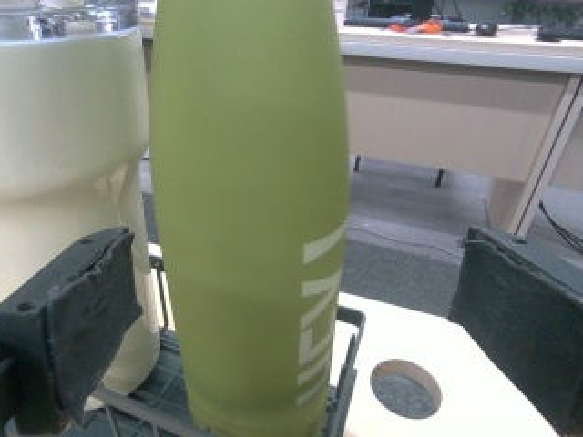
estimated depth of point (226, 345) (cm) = 13.5
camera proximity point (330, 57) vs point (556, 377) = point (556, 377)
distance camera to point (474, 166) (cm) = 139.8
